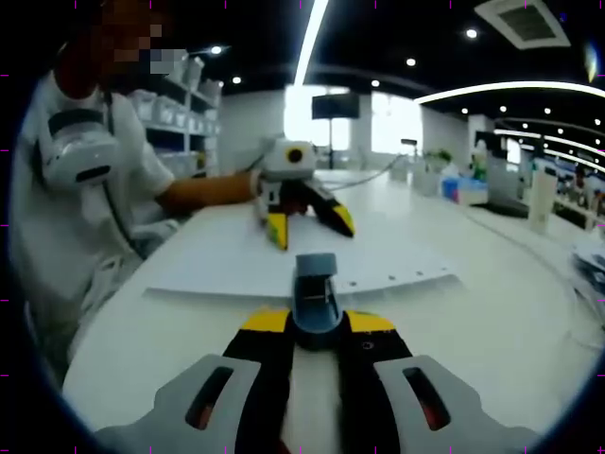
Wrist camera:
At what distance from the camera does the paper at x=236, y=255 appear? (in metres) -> Around 0.21 m
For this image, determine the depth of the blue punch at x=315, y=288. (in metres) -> Around 0.11 m
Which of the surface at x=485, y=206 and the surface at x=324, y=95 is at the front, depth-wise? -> The surface at x=485, y=206
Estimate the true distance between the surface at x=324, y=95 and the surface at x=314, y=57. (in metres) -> Around 1.86 m
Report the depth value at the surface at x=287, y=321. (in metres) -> Around 0.09 m
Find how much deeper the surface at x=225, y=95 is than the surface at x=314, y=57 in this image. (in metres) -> Around 0.87 m
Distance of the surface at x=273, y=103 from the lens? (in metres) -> Around 4.01 m
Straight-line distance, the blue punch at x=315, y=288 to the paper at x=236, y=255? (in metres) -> Around 0.12 m
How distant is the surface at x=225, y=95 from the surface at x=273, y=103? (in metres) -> Around 1.27 m
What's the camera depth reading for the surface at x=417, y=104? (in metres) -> Around 4.13 m
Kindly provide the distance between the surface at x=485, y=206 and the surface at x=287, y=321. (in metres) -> Around 0.56 m
